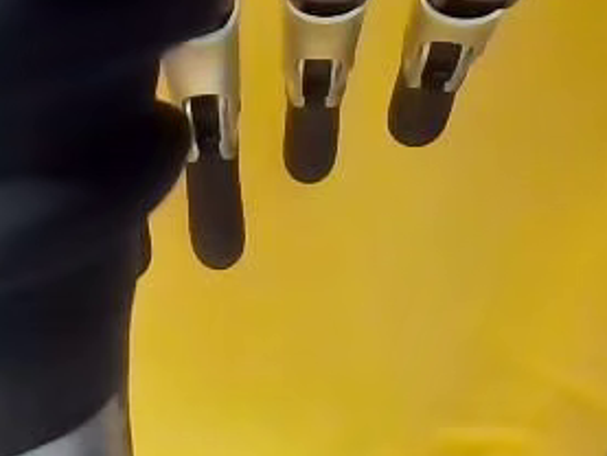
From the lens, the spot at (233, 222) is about 17cm away.
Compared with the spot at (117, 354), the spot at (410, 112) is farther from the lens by 10cm.
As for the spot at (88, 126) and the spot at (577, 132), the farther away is the spot at (577, 132).
